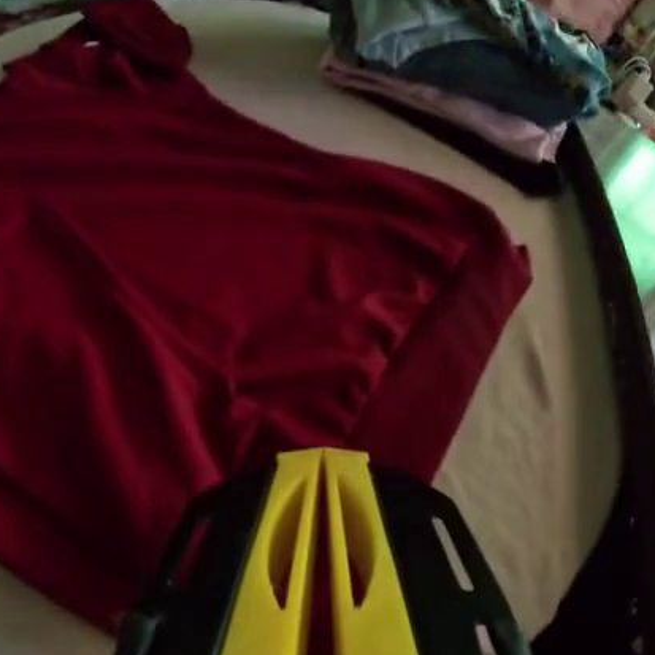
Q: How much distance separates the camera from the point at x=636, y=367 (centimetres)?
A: 30.2
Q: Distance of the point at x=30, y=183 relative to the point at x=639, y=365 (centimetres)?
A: 49.4
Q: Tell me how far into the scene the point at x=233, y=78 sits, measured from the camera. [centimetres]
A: 46.3
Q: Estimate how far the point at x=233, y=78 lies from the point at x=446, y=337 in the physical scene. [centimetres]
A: 37.6
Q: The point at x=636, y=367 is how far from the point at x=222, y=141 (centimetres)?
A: 37.5
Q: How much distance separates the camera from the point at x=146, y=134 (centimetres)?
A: 36.5
